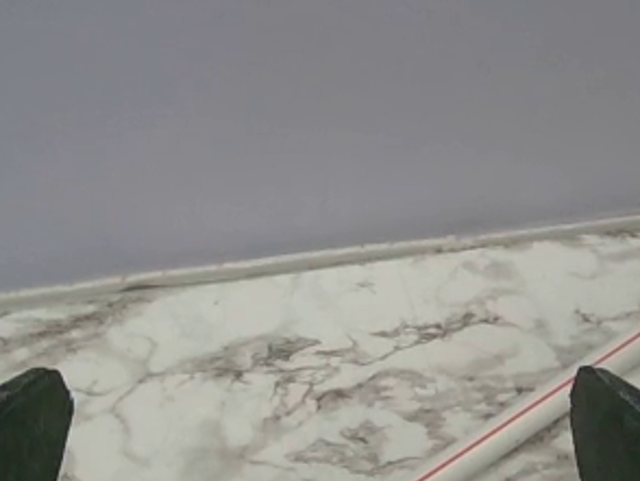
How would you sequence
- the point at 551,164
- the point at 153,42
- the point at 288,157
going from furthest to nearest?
the point at 551,164
the point at 288,157
the point at 153,42

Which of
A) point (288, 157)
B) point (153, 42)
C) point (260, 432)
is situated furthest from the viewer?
point (288, 157)

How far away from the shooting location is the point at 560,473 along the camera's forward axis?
56.9 cm

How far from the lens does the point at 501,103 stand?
2.059ft

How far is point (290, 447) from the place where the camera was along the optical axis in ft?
1.921

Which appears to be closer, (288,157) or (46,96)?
(46,96)

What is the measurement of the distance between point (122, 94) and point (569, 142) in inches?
13.41

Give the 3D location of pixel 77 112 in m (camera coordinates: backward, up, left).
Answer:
(-0.573, 0.084, 0.159)

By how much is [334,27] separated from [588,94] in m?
0.209

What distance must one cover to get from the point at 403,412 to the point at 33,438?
0.489 metres

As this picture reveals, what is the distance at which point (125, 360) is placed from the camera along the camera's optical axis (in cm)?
63.7

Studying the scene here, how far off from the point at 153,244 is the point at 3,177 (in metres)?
0.124

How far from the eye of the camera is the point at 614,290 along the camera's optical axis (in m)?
0.680

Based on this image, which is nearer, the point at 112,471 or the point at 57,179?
the point at 112,471

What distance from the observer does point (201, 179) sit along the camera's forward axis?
635mm

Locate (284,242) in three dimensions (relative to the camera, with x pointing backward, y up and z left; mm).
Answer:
(-701, -2, 29)

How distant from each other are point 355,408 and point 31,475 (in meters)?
0.484

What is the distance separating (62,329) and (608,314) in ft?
1.392

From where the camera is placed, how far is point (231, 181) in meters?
0.642

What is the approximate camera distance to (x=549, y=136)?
66.1cm

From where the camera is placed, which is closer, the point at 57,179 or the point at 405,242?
the point at 57,179

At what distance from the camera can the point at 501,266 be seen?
697 millimetres

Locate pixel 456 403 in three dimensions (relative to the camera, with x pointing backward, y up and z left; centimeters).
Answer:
(-60.8, -11.8, -9.8)
